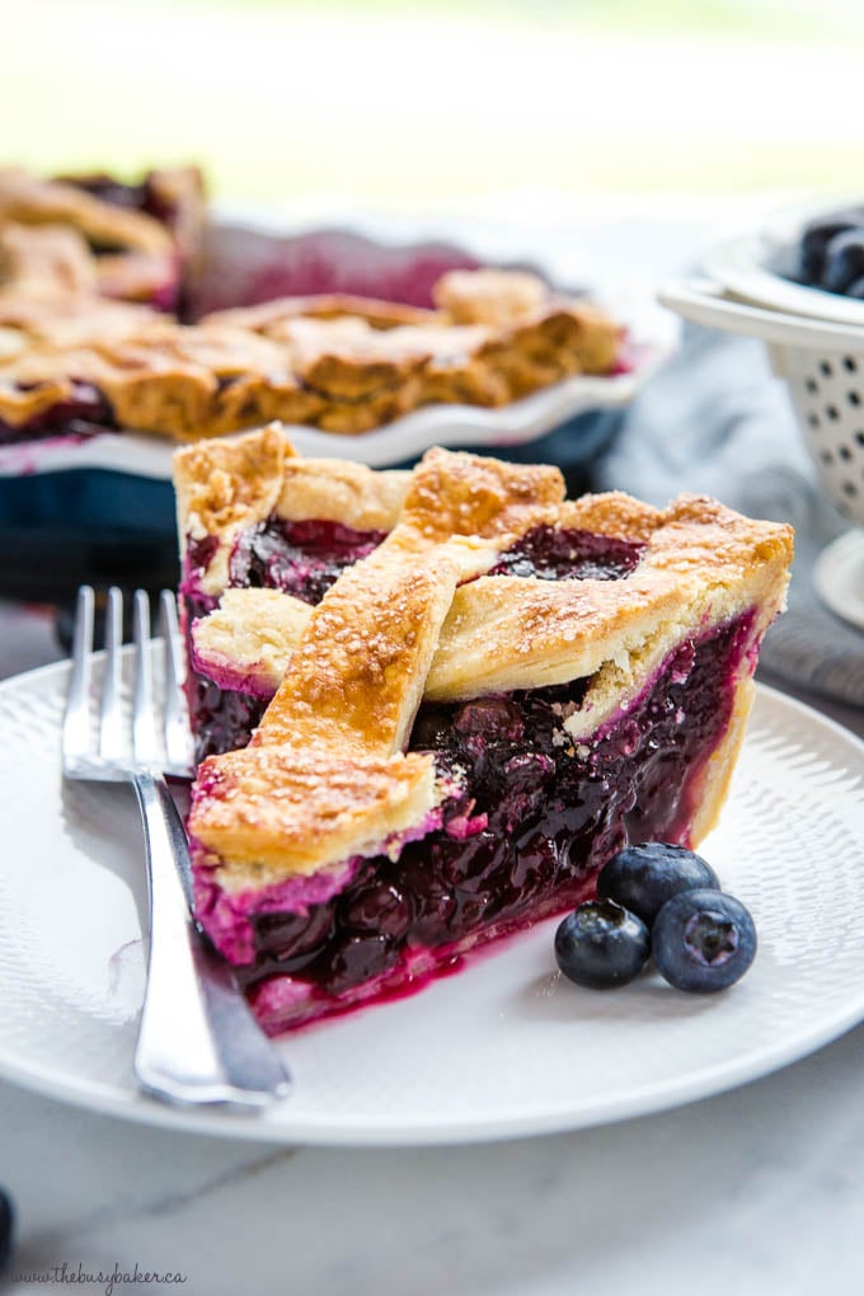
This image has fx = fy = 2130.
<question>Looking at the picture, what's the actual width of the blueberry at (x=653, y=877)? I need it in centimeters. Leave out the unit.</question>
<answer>1.9</answer>
